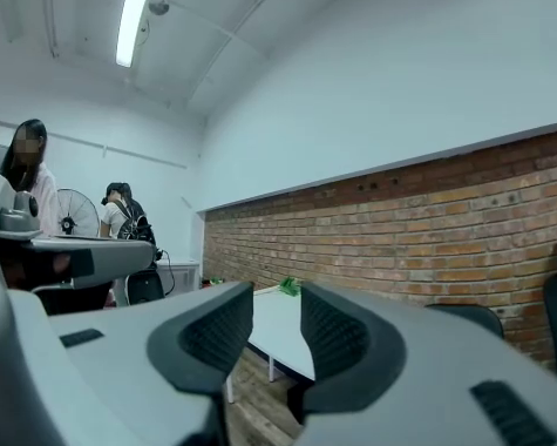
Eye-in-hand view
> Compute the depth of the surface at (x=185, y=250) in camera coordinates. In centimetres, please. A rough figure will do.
Roughly 248 centimetres.
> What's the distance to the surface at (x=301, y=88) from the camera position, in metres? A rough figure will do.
Roughly 1.08 metres.
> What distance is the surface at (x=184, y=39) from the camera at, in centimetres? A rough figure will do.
Roughly 123 centimetres.
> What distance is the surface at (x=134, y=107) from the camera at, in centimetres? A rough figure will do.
Roughly 186 centimetres.
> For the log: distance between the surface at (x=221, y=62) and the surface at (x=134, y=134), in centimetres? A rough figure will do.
Roughly 162 centimetres.
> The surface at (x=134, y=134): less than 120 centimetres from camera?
Nope.
